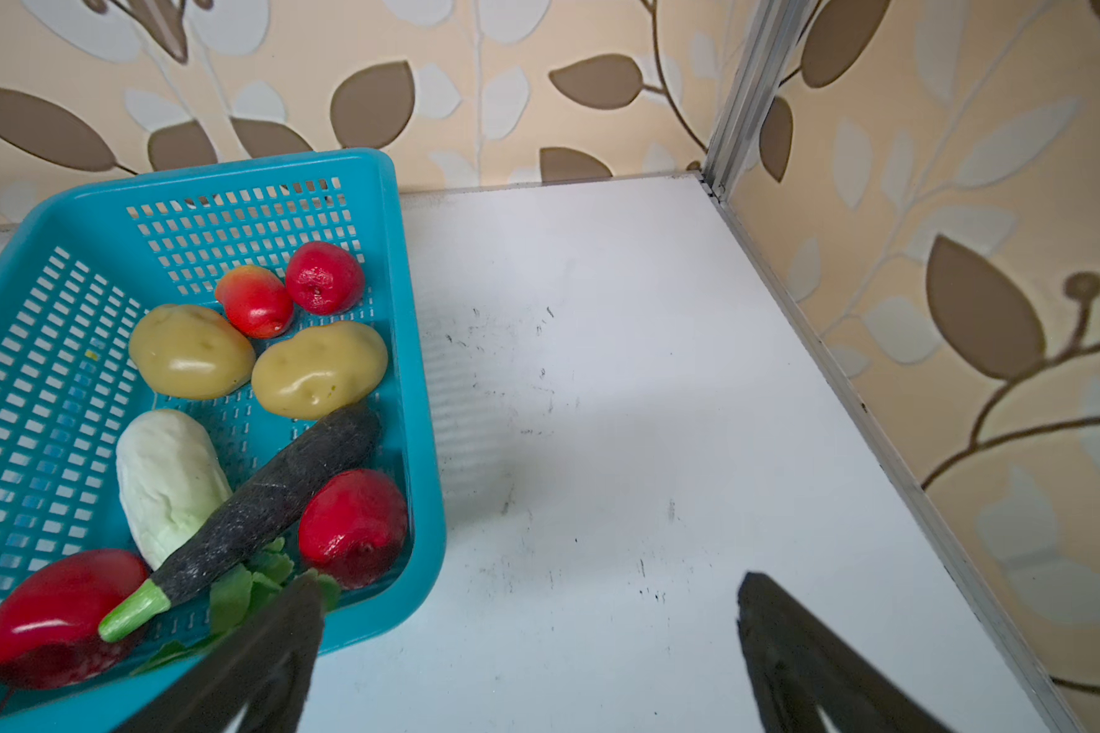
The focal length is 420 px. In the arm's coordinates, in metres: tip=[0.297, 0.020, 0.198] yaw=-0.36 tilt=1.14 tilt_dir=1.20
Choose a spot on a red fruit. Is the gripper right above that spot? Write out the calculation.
Red fruit: pixel (326, 276)
Going straight down, the gripper lands at: (522, 670)
Offset right in the image ≈ -0.162 m
Offset up in the image ≈ 0.250 m
Image right, in the arm's axes = (cos(yaw), sin(yaw)) = (cos(-0.36), sin(-0.36)) = (0.936, -0.352)
Image up, in the arm's axes = (-sin(yaw), cos(yaw)) = (0.352, 0.936)
Move = offset right × image right + offset up × image up = -0.162 × (0.936, -0.352) + 0.250 × (0.352, 0.936) = (-0.064, 0.291) m
Goal = tip + move = (0.297, 0.020) + (-0.064, 0.291) = (0.233, 0.311) m
Length of the move = √((-0.064)² + 0.291²) = 0.298 m
Lined up (within 0.02 m)? 0.298 ≥ 0.02, so no
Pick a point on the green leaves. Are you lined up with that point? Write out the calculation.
Green leaves: pixel (250, 586)
Going straight down, the gripper lands at: (522, 670)
Offset right in the image ≈ -0.141 m
Offset up in the image ≈ 0.032 m
Image right, in the arm's axes = (cos(yaw), sin(yaw)) = (cos(-0.36), sin(-0.36)) = (0.936, -0.352)
Image up, in the arm's axes = (-sin(yaw), cos(yaw)) = (0.352, 0.936)
Move = offset right × image right + offset up × image up = -0.141 × (0.936, -0.352) + 0.032 × (0.352, 0.936) = (-0.121, 0.080) m
Goal = tip + move = (0.297, 0.020) + (-0.121, 0.080) = (0.176, 0.100) m
Length of the move = √((-0.121)² + 0.080²) = 0.145 m
Lined up (within 0.02 m)? 0.145 ≥ 0.02, so no
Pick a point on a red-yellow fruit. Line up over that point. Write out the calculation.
Red-yellow fruit: pixel (254, 299)
Going straight down, the gripper lands at: (522, 670)
Offset right in the image ≈ -0.221 m
Offset up in the image ≈ 0.236 m
Image right, in the arm's axes = (cos(yaw), sin(yaw)) = (cos(-0.36), sin(-0.36)) = (0.936, -0.352)
Image up, in the arm's axes = (-sin(yaw), cos(yaw)) = (0.352, 0.936)
Move = offset right × image right + offset up × image up = -0.221 × (0.936, -0.352) + 0.236 × (0.352, 0.936) = (-0.124, 0.299) m
Goal = tip + move = (0.297, 0.020) + (-0.124, 0.299) = (0.173, 0.319) m
Length of the move = √((-0.124)² + 0.299²) = 0.324 m
Lined up before the move (within 0.02 m)? 0.324 ≥ 0.02, so no
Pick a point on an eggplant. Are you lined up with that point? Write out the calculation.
Eggplant: pixel (282, 490)
Going straight down, the gripper lands at: (522, 670)
Offset right in the image ≈ -0.140 m
Offset up in the image ≈ 0.079 m
Image right, in the arm's axes = (cos(yaw), sin(yaw)) = (cos(-0.36), sin(-0.36)) = (0.936, -0.352)
Image up, in the arm's axes = (-sin(yaw), cos(yaw)) = (0.352, 0.936)
Move = offset right × image right + offset up × image up = -0.140 × (0.936, -0.352) + 0.079 × (0.352, 0.936) = (-0.103, 0.123) m
Goal = tip + move = (0.297, 0.020) + (-0.103, 0.123) = (0.194, 0.143) m
Length of the move = √((-0.103)² + 0.123²) = 0.160 m
Lined up (within 0.02 m)? 0.160 ≥ 0.02, so no
